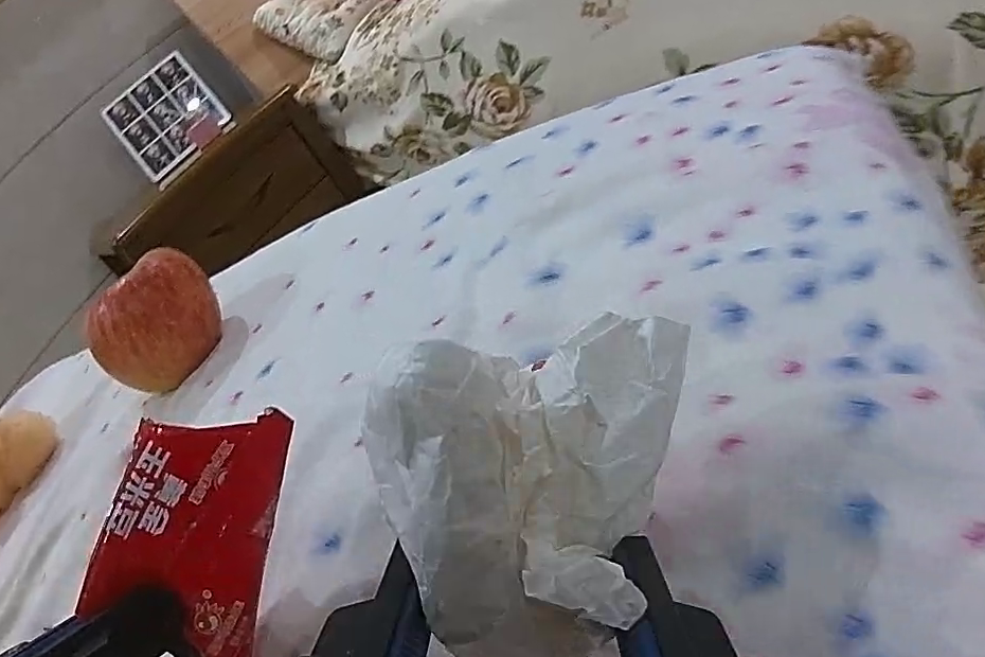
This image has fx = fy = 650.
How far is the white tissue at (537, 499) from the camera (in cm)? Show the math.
Real span ≈ 4.9 cm
Opposite edges: (373, 471), (647, 518)
Apparent span = √((647 - 373)² + (518 - 471)²) = 278 px
Depth = focal length · real span / apparent span = 650 · 4.9 / 278 = 11.5 cm
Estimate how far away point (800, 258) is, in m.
0.192
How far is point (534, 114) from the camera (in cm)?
102.3
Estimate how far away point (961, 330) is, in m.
0.148
